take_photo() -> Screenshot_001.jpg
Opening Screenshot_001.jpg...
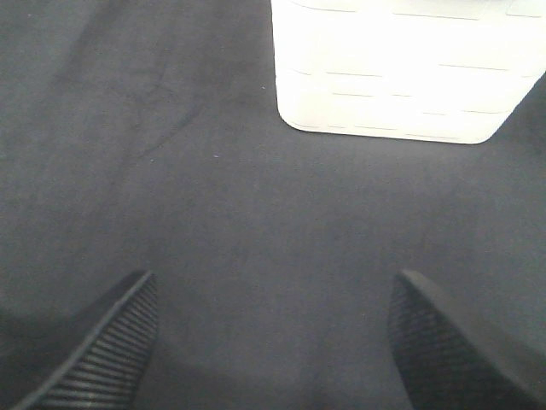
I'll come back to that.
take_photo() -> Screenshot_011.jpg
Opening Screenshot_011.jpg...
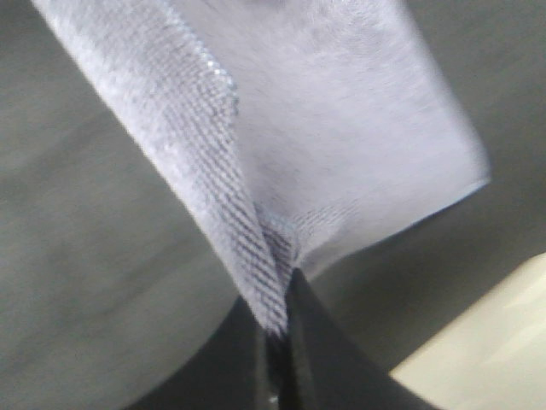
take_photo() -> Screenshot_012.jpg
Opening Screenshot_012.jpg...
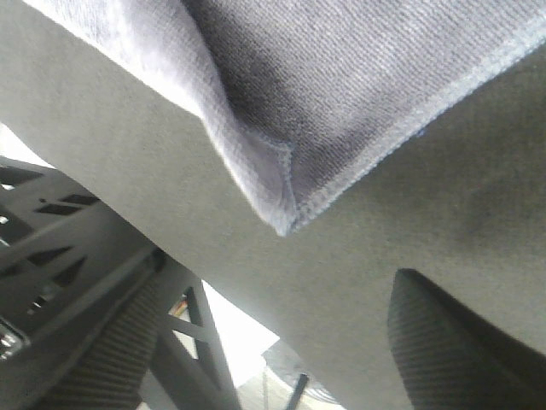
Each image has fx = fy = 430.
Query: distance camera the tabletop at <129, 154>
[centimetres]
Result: It's about 20.8 centimetres away.
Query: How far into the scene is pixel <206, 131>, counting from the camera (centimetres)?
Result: Estimated at 17.8 centimetres.
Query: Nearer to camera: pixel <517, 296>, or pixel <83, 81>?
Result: Pixel <517, 296> is nearer the lens.
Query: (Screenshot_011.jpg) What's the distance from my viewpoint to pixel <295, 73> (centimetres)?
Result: Approximately 28.6 centimetres.
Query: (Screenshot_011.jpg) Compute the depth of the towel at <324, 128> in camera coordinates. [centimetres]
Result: Depth: 28.2 centimetres.
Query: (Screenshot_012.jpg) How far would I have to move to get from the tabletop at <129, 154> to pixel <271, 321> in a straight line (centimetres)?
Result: I'd say 11.7 centimetres.
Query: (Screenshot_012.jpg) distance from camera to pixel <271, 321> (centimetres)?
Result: I'd say 23.7 centimetres.
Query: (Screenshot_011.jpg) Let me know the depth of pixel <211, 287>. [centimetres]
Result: About 27.3 centimetres from the camera.
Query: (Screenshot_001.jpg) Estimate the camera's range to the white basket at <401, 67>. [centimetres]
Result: Maybe 33.6 centimetres.
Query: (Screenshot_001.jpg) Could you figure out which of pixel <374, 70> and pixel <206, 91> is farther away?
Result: I'd go with pixel <206, 91>.
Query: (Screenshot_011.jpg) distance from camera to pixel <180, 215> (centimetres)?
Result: Approximately 27.6 centimetres.
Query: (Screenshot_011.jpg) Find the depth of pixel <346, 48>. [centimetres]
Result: 28.9 centimetres.
